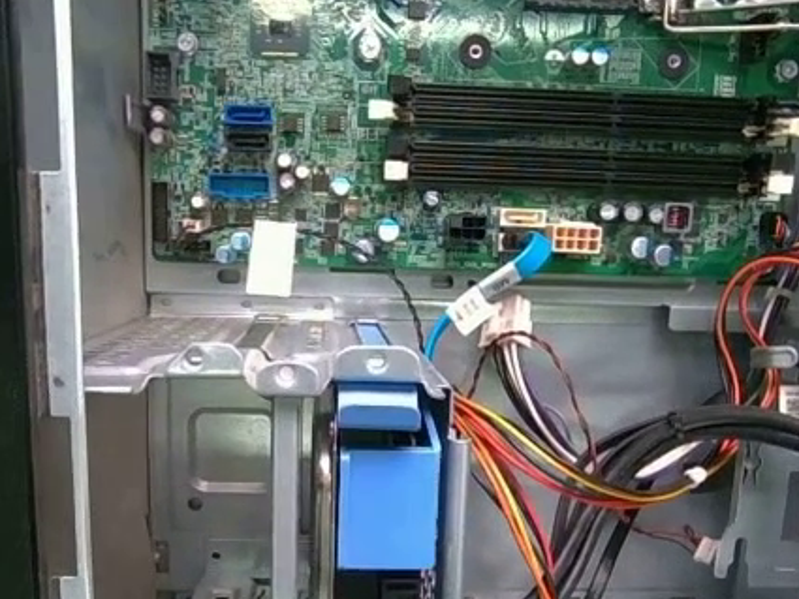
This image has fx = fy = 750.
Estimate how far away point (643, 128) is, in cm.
27.6
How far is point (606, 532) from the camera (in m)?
0.322
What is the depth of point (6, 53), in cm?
12.2
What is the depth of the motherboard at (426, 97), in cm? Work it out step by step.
Real size ≈ 24.4 cm
Edge pixels: (145, 97), (798, 97)
Apparent size = 798 − 145 = 653 px
Depth = focal length × real size / apparent size = 750 × 24.4 / 653 = 28.0 cm
